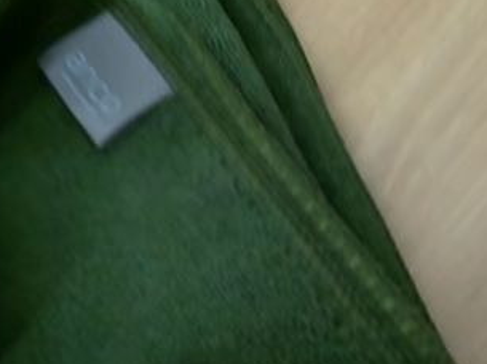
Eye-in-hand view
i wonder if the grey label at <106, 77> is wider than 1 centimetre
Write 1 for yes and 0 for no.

1

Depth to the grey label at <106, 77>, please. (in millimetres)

161 millimetres

